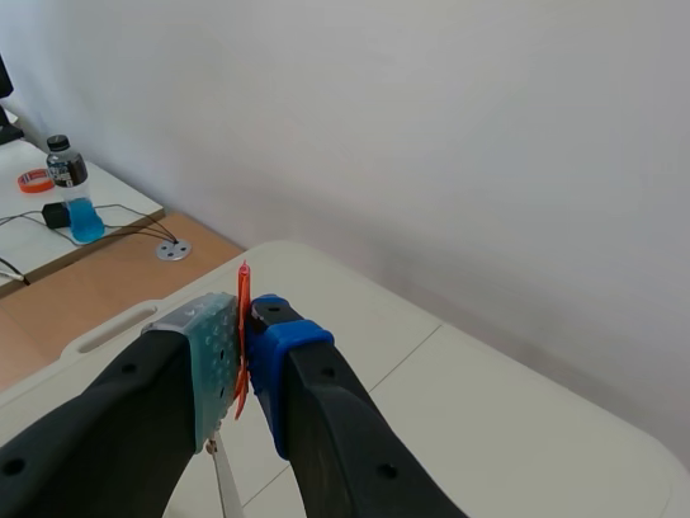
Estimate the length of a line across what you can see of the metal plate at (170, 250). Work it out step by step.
Actual span ≈ 7.4 cm
Edges: (156, 250), (190, 250)
Span in pixels = 190 - 156 = 34 px
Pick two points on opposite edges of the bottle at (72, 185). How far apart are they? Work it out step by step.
Actual span ≈ 22.6 cm
Edges: (56, 136), (91, 241)
Span in pixels = √((91 - 56)² + (241 - 136)²) = 111 px
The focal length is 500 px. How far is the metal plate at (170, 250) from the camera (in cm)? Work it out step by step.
Distance = focal length × actual span / span in pixels = 500 × 7.4 / 34 = 108.8 cm
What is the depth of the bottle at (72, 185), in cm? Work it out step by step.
Distance = focal length × actual span / span in pixels = 500 × 22.6 / 111 = 101.8 cm
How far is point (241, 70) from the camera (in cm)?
80.3
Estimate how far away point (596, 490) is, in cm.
43.6
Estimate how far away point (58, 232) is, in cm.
110.1
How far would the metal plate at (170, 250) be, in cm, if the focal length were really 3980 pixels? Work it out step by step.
Distance = focal length × actual span / span in pixels = 3980 × 7.4 / 34 = 866.2 cm
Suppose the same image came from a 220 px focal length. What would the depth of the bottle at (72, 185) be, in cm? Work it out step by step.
Distance = focal length × actual span / span in pixels = 220 × 22.6 / 111 = 44.8 cm
